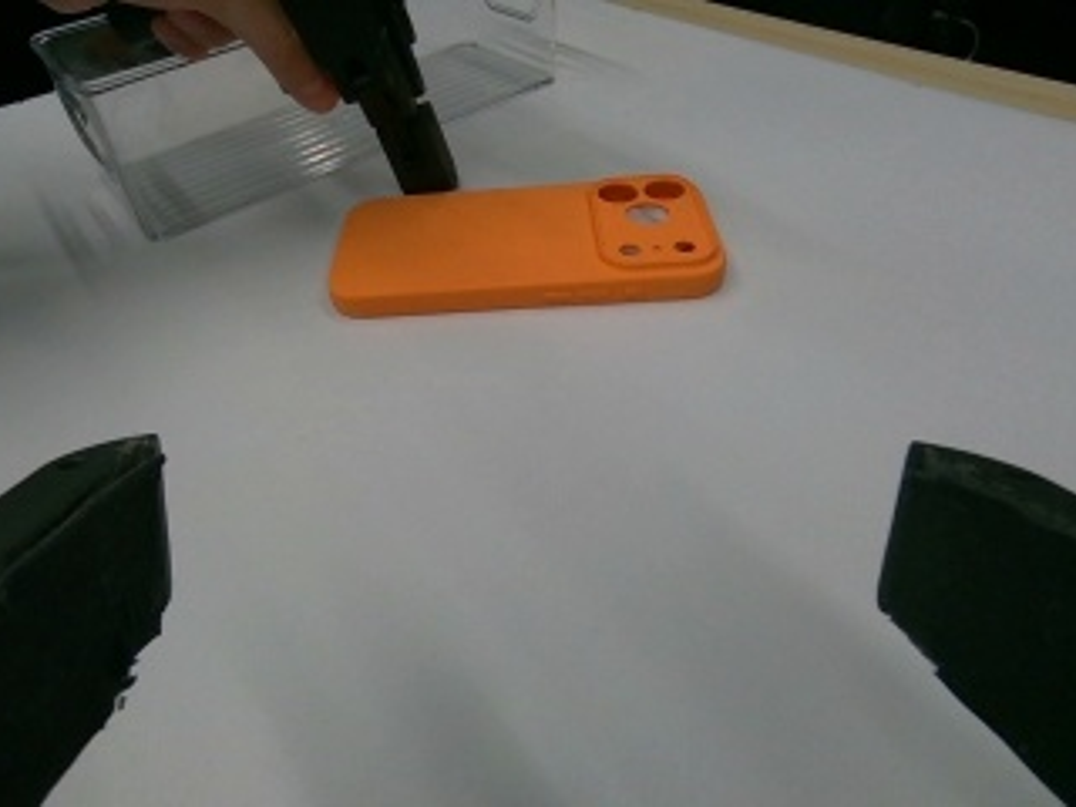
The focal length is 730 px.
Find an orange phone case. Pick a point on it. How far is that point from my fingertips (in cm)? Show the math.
Where the fingertips would meet: at (508, 446), depth ≈ 11.2 cm
Orange phone case: at (610, 240), depth ≈ 28.1 cm
Forward = object depth − fingertip depth = 28.1 − 11.2 = 16.9 cm
Right of the fingertips ≈ 5.2 cm
Down from the fingertips ≈ -6.9 cm
Straight-line distance = √(forward² + right² + down²) = √(16.9² + 5.2² + (-6.9)²) = 19.0 cm
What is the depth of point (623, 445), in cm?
22.6
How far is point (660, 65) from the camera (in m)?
0.43
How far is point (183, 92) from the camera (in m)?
0.35
